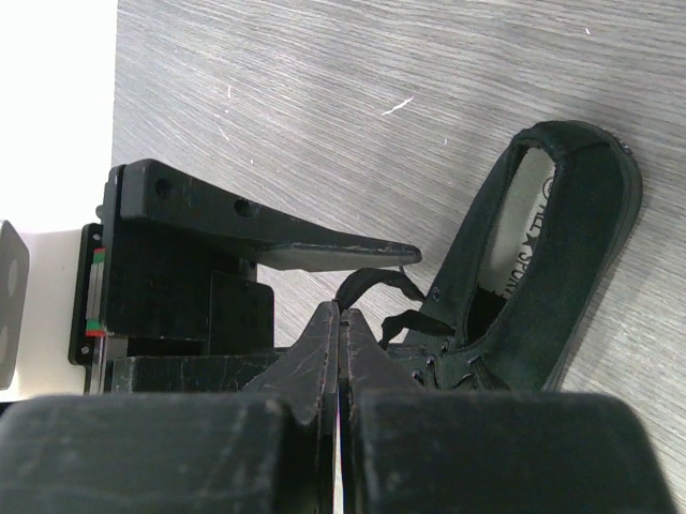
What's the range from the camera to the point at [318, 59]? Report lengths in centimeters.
Looks like 33.1 centimeters.
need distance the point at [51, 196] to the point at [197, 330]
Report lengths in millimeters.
About 605 millimeters apart.
